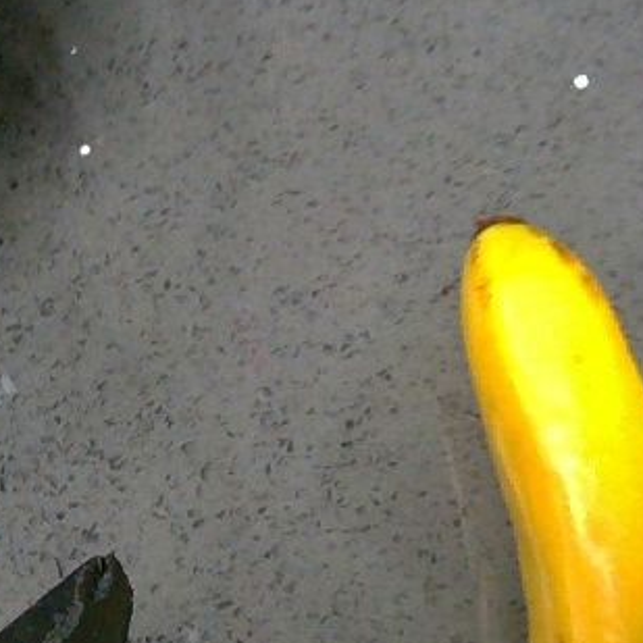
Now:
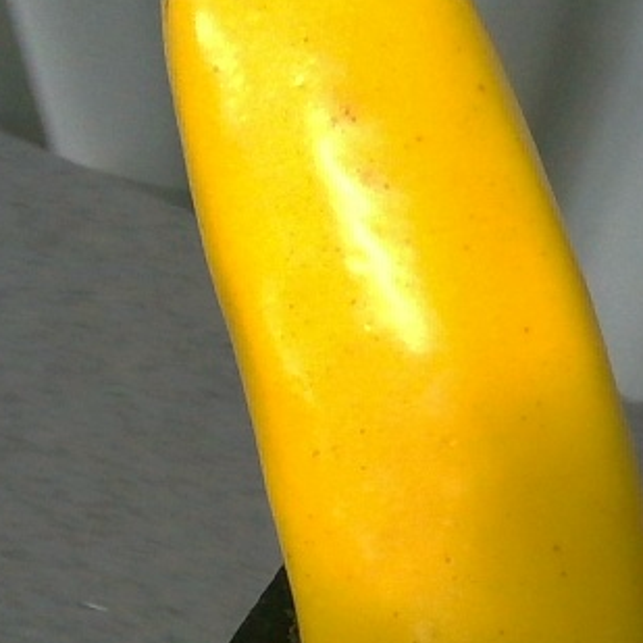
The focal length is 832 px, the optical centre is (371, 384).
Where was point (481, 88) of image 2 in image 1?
moved
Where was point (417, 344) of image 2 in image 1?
moved
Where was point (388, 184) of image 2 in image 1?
moved
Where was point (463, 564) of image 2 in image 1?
moved
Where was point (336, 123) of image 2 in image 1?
moved
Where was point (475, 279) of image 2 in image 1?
moved
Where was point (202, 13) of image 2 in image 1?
moved
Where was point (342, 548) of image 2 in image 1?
moved
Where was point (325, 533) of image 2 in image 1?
moved
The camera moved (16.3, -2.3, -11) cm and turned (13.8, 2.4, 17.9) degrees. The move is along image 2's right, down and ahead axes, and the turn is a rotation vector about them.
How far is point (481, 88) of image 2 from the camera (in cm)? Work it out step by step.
In image 1: it moved, so can't triangulate
Depth ≈ 7.7 cm
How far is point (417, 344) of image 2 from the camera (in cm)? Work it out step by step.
In image 1: it moved, so can't triangulate
Depth ≈ 7.0 cm
